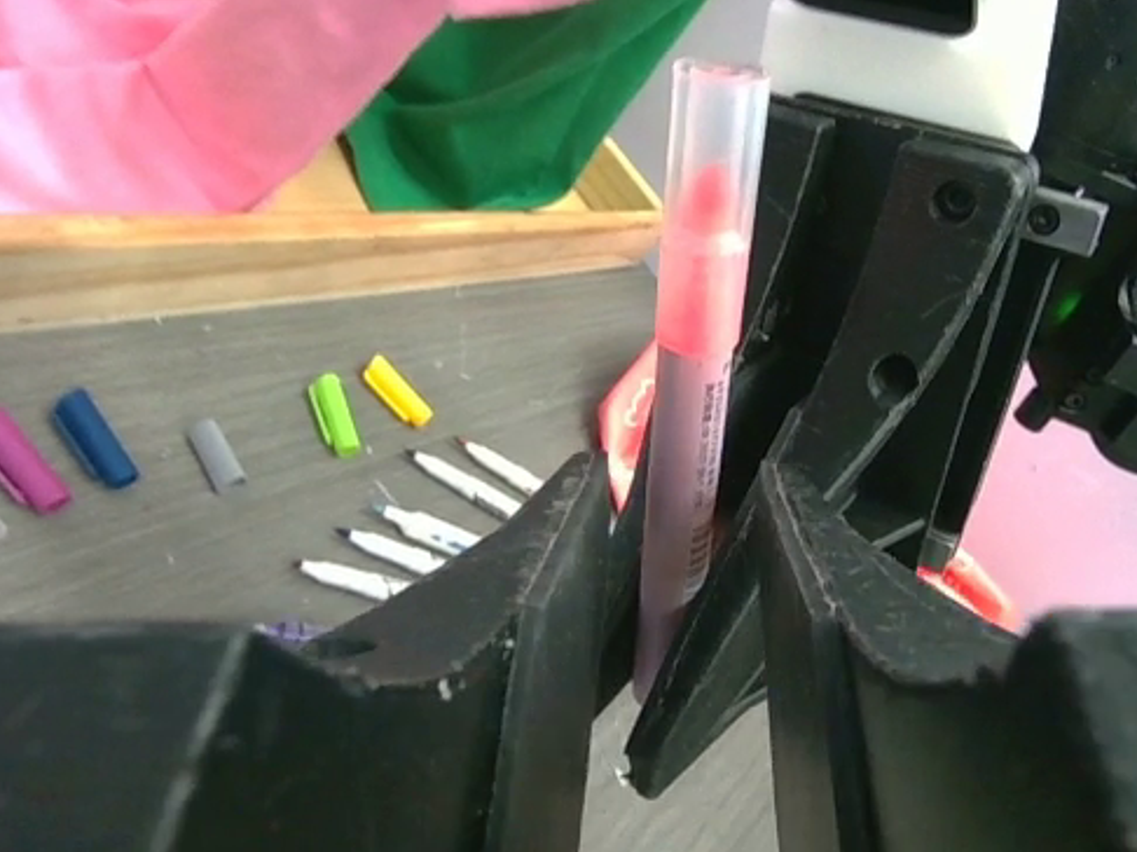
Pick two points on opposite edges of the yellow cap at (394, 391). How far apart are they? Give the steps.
True size ≈ 4.1 cm
Opposite edges: (370, 364), (425, 425)
Size in pixels = √((425 - 370)² + (425 - 364)²) = 82 px
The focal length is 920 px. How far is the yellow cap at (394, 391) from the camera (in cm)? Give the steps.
Depth = focal length × true size / size in pixels = 920 × 4.1 / 82 = 46.0 cm
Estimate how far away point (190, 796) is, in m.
0.030
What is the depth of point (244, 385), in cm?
41.5
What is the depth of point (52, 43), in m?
0.422
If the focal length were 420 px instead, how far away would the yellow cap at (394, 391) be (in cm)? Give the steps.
Depth = focal length × true size / size in pixels = 420 × 4.1 / 82 = 21.0 cm
